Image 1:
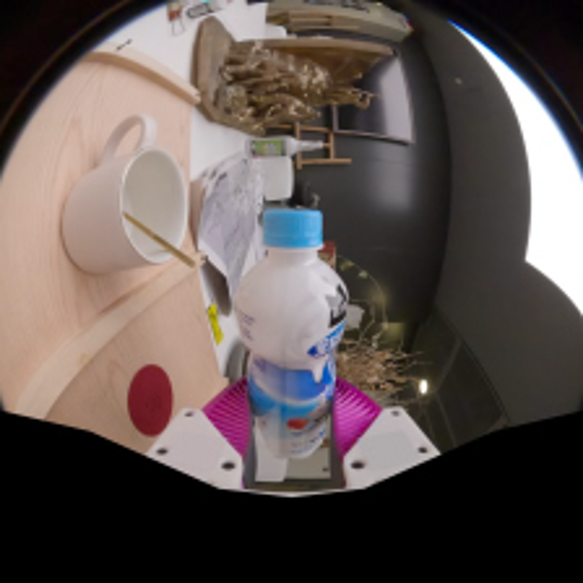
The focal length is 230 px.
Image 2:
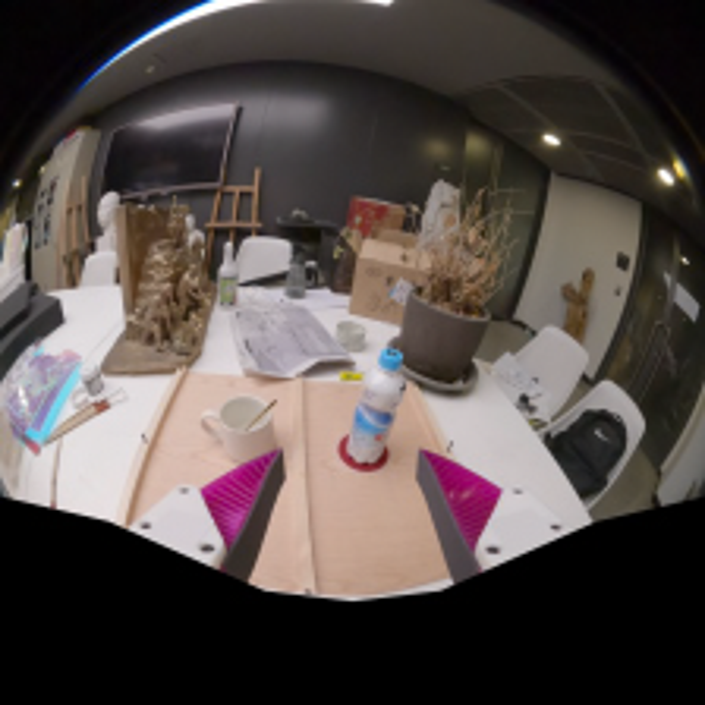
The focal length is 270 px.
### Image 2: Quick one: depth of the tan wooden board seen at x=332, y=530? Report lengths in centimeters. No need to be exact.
approx. 33 centimeters

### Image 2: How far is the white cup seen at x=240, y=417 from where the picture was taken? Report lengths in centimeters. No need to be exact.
approx. 43 centimeters

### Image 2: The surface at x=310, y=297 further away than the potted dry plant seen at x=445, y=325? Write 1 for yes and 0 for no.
1

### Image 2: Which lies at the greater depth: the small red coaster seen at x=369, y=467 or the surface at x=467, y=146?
the surface at x=467, y=146

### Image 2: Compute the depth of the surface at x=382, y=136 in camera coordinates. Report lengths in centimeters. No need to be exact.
approx. 197 centimeters

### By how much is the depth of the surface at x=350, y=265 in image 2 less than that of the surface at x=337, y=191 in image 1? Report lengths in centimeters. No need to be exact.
78 centimeters

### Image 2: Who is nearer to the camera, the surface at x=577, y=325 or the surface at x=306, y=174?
the surface at x=306, y=174

